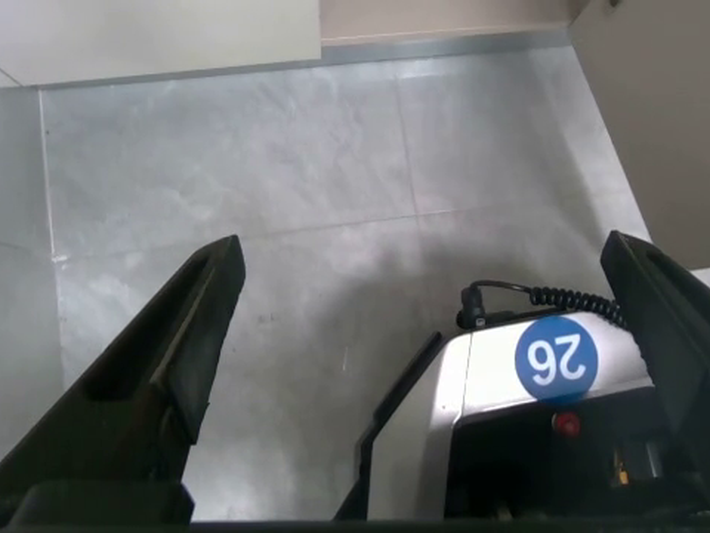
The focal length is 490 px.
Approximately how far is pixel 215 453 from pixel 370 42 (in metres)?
0.637

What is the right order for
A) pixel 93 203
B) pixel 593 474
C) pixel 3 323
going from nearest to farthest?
pixel 593 474 < pixel 3 323 < pixel 93 203

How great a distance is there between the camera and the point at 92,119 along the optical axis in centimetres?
78.2

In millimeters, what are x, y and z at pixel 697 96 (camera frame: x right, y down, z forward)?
(398, -198, 528)

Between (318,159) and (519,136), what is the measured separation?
348mm

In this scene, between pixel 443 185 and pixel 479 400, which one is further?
pixel 443 185

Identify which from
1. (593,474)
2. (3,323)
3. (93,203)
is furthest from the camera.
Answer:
(93,203)

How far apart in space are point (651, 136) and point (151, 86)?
75.2 centimetres

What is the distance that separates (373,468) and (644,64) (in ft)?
1.974

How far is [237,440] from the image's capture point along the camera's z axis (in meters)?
0.737

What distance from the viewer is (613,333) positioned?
0.526 m

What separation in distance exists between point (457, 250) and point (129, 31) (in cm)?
53.9

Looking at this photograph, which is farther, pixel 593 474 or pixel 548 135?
pixel 548 135

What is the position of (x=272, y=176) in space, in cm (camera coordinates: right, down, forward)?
(-12.9, -14.4, 78.7)

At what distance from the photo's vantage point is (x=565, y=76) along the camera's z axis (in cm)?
83.1

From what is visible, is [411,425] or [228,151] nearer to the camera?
[411,425]

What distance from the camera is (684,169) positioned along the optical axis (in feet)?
1.897

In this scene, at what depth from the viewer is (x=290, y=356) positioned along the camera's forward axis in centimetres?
75.4

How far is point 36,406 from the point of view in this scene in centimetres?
66.8

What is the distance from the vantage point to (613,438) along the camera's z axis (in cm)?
51.3

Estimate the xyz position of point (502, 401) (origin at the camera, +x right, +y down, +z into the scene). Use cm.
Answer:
(16.2, 14.8, 51.4)

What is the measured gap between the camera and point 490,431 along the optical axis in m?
0.510

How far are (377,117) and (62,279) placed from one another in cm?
54.9
